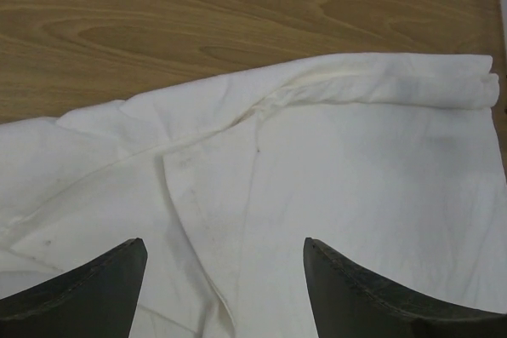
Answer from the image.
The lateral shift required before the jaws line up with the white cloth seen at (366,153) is 14.9 cm to the right.
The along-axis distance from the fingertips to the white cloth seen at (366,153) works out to 19.6 cm.
